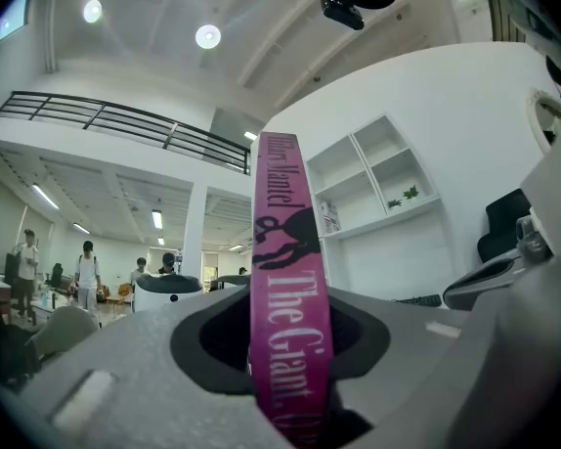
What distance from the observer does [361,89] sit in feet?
3.407

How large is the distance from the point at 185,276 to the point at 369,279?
4.452ft

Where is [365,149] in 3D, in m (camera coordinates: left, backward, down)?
(-0.669, -0.986, -0.580)

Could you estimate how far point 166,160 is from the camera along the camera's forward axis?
167.4 cm

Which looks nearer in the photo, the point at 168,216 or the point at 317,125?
the point at 317,125

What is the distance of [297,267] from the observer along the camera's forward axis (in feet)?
0.274

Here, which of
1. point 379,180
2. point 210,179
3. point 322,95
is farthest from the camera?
point 210,179

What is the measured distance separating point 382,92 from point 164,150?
2768 mm

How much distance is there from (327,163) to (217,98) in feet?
11.504

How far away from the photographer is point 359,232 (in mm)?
934

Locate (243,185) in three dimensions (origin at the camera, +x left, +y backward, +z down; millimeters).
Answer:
(636, -2454, -678)

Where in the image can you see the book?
(288, 251)

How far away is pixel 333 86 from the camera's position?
131.8 cm

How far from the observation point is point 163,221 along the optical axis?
3457 mm

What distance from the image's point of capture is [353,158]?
1.068 meters

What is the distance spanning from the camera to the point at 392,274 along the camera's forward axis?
820mm

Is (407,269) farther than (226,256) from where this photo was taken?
No

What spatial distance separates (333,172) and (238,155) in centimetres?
233.3
